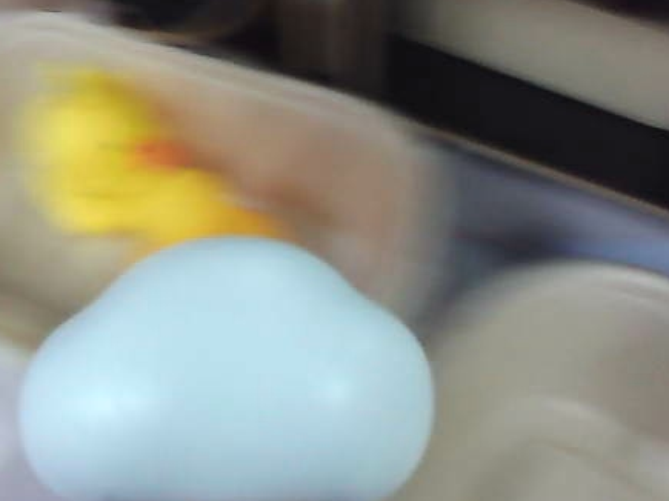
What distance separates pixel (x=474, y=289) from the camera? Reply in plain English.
About 23.1 cm from the camera.
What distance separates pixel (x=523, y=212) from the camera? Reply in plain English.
About 24.6 cm from the camera.
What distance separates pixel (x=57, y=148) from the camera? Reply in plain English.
About 21.5 cm from the camera.
